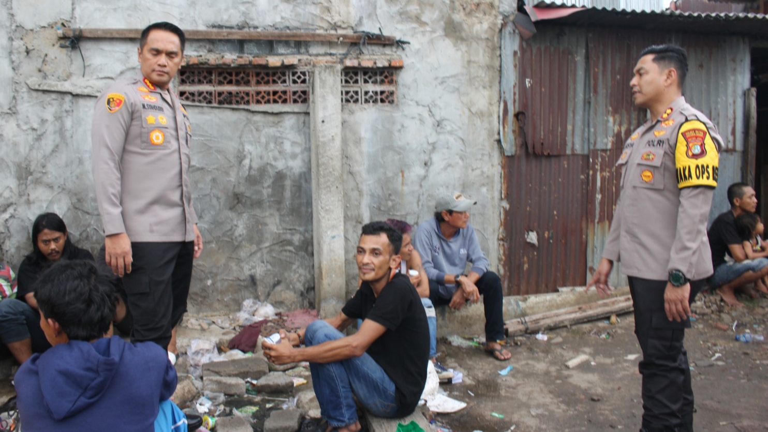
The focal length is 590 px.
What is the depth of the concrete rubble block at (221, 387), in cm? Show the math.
Opposite edges: (202, 385), (246, 386)
True size ≈ 28.1 cm
Size in the image = √((246 - 202)² + (386 - 385)²) = 44 px
Distance from the camera = focal length · true size / size in the image = 590 · 28.1 / 44 = 376.8 cm
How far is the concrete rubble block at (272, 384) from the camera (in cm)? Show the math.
Opposite edges: (255, 383), (293, 383)
True size ≈ 24.9 cm
Size in the image = 293 - 255 = 38 px
Distance from the camera = focal length · true size / size in the image = 590 · 24.9 / 38 = 386.6 cm
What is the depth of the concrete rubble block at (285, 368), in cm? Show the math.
Opposite edges: (268, 365), (298, 365)
True size ≈ 22.0 cm
Size in the image = 298 - 268 = 30 px
Distance from the camera = focal length · true size / size in the image = 590 · 22.0 / 30 = 432.7 cm
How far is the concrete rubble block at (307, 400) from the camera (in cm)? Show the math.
Opposite edges: (295, 404), (319, 404)
True size ≈ 14.5 cm
Size in the image = 319 - 295 = 24 px
Distance from the camera = focal length · true size / size in the image = 590 · 14.5 / 24 = 356.5 cm
